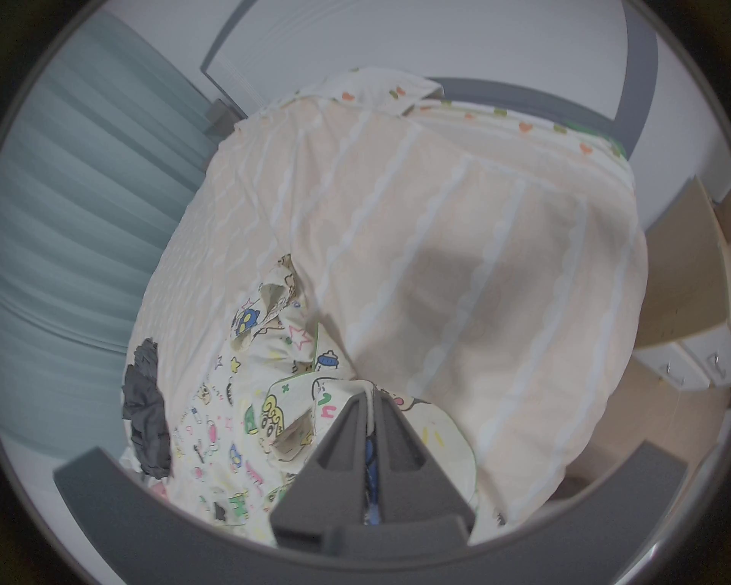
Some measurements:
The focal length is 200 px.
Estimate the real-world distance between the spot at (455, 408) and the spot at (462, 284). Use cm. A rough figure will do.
That's roughly 11 cm.
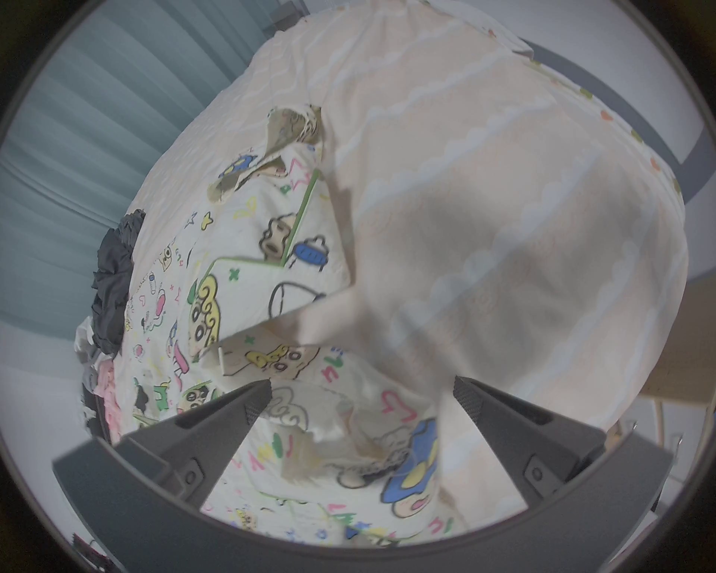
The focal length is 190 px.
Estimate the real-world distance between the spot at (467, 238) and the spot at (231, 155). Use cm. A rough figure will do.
That's roughly 31 cm.
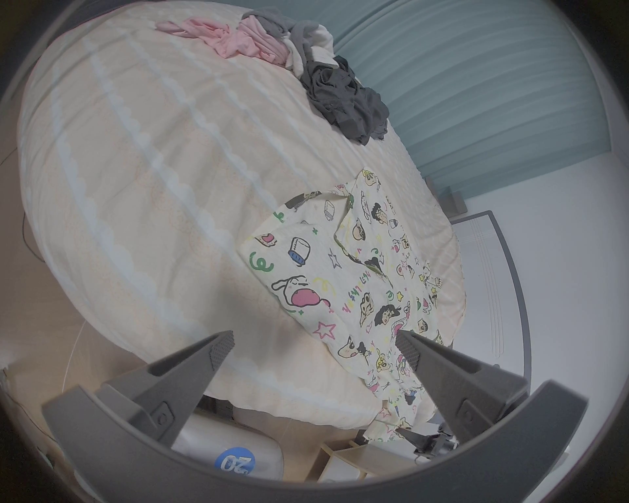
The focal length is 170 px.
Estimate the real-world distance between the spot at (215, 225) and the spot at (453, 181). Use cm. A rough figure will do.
That's roughly 195 cm.
